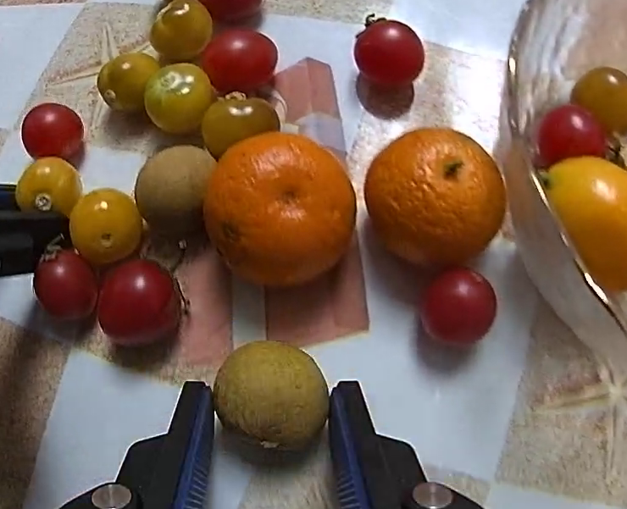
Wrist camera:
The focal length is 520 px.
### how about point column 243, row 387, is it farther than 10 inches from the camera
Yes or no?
no

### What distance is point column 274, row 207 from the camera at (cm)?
12.2 centimetres

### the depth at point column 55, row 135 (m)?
0.155 metres

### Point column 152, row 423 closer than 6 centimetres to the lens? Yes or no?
no

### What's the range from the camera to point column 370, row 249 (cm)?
14.9 centimetres

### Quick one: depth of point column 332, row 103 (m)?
0.166 metres

